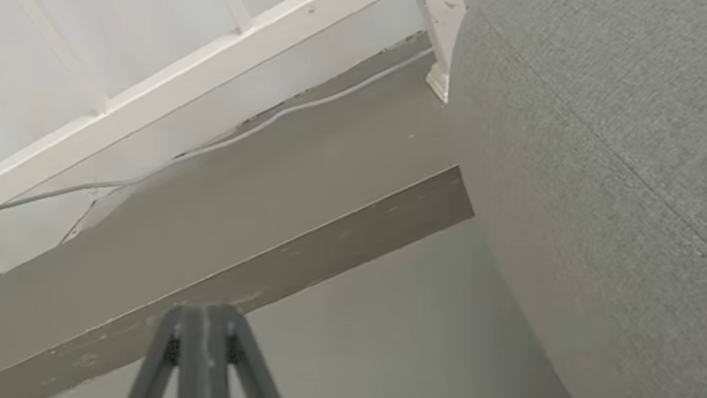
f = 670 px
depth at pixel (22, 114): 98.0 centimetres
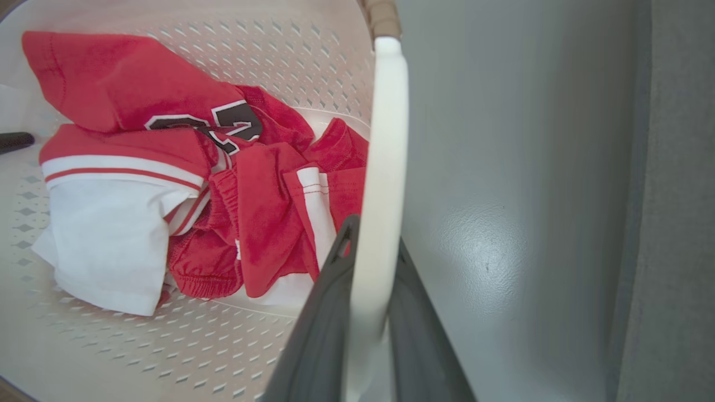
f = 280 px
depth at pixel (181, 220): 21.3 centimetres
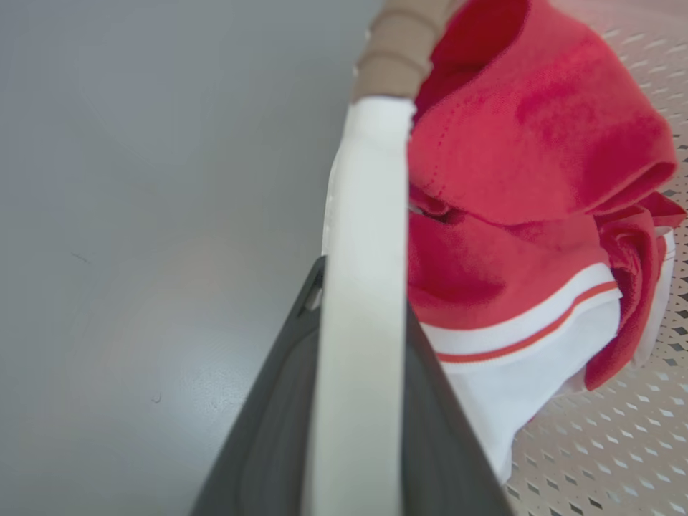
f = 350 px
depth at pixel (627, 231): 16.0 centimetres
